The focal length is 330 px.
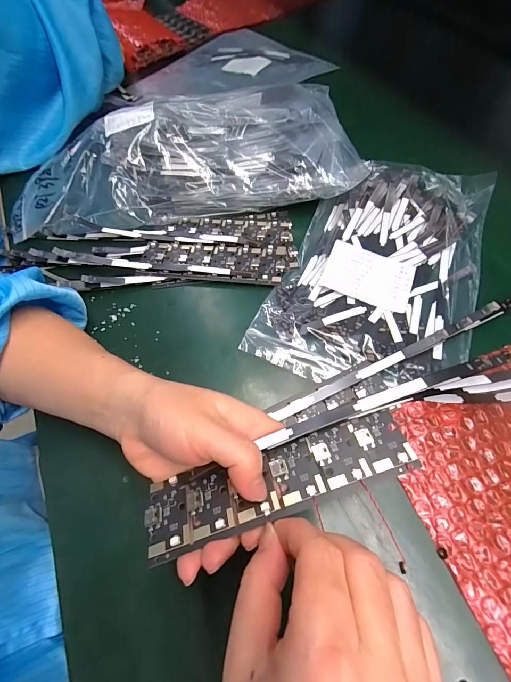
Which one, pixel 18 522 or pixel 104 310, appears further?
pixel 104 310

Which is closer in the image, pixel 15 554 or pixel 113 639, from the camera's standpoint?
pixel 113 639

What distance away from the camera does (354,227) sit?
29.8 cm

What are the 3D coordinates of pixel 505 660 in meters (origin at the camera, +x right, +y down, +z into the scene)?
(0.123, 0.157, 0.161)

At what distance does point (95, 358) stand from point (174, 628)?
0.156 metres

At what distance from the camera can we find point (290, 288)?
10.86 inches

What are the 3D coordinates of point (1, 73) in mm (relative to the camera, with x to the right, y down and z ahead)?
(-254, -268, 328)

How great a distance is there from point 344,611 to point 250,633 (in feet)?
0.126

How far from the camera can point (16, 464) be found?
220 mm

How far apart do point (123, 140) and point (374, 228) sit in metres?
0.252

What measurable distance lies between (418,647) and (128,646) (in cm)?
15.3

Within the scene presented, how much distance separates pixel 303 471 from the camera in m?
0.159

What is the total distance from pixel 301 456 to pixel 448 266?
0.217 metres

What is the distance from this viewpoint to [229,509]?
0.156 meters

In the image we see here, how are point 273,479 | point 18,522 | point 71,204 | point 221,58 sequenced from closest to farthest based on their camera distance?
point 273,479, point 18,522, point 71,204, point 221,58

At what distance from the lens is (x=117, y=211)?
0.319m

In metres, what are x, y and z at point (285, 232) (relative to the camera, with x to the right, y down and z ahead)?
(0.028, -0.104, 0.312)

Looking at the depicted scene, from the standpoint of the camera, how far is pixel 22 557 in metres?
0.203

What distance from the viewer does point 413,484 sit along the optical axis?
200mm

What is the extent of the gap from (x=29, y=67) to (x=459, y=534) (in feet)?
1.825

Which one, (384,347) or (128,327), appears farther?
(128,327)

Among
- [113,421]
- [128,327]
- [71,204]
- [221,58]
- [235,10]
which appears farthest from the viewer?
[235,10]

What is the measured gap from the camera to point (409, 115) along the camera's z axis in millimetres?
521
